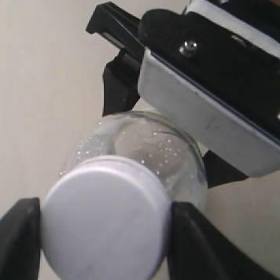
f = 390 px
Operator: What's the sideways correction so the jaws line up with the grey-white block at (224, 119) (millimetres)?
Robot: Maybe 46 mm to the right.
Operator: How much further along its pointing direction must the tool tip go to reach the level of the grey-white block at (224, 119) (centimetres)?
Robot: Estimated 4.3 cm.
